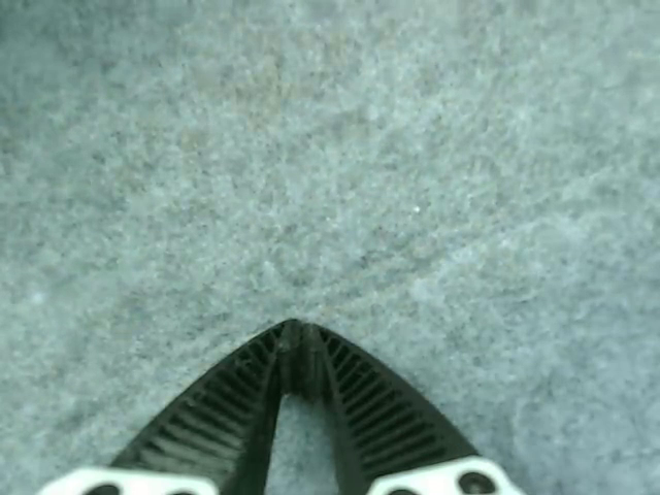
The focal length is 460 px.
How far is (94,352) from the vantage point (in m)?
0.126

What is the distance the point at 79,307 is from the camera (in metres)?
0.126

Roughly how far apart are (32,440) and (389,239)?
0.113 meters

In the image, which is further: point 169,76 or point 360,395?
point 169,76

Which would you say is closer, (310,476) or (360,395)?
(360,395)

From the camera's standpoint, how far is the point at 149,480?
0.074 metres

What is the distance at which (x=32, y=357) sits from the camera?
0.420ft

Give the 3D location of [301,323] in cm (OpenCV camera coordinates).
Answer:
(-1.0, 1.9, 11.9)

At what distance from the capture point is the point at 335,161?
117mm

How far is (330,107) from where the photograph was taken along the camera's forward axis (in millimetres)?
117

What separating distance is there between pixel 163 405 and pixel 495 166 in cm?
10.6

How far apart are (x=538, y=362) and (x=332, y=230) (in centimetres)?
6.0

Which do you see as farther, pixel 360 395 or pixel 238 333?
pixel 238 333

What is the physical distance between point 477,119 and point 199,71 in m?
0.072

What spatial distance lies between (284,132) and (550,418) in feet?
0.316

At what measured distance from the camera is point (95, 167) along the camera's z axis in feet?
0.409

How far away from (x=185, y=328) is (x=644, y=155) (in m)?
0.121

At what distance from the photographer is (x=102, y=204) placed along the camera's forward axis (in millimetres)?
124

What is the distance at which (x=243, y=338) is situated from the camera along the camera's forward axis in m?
0.121

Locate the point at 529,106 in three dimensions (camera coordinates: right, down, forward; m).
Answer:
(0.045, -0.034, 0.112)

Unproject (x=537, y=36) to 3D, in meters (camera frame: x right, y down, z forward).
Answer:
(0.047, -0.051, 0.112)
